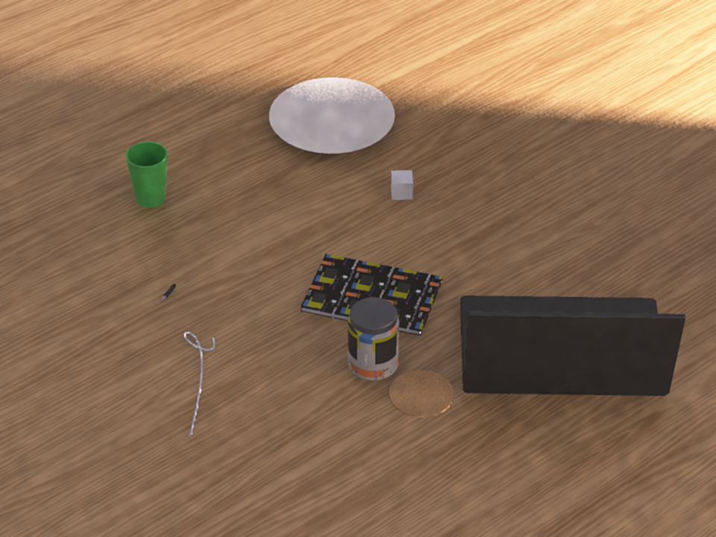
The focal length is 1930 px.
The depth of the plate at 332,115 exceeds that of the laptop at 567,345 by 0.63 m.
Ranking point 542,32 and point 436,305 by depth, the farther comes out as point 542,32.
Relative to the camera, point 336,110 sits at a depth of 3.50 m.
A string stretched from the plate at 332,115 to point 234,89 would measure 0.20 m.
From where the picture was taken, the cup at 148,172 is about 3.24 m away.
Point 499,309 sits 3.09 m from the camera.
Looking through the camera, point 174,6 is about 3.76 m away.
The distance from the camera to point 234,89 is 3.55 m.
